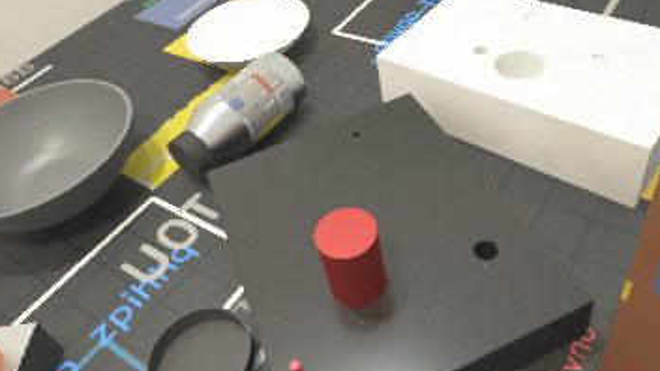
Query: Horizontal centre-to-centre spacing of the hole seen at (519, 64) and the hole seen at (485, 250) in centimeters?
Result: 13
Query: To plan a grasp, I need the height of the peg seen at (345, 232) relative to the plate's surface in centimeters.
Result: 4
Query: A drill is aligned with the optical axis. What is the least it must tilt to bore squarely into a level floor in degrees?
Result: 44
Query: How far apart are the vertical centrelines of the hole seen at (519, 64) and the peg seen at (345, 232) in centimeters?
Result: 17
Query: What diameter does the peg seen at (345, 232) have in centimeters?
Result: 3
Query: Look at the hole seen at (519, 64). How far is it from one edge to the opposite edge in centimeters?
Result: 3
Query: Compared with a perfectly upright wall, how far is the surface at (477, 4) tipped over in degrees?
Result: 90
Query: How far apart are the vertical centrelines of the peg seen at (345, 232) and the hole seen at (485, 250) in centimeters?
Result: 6
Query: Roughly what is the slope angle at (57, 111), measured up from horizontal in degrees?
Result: 60
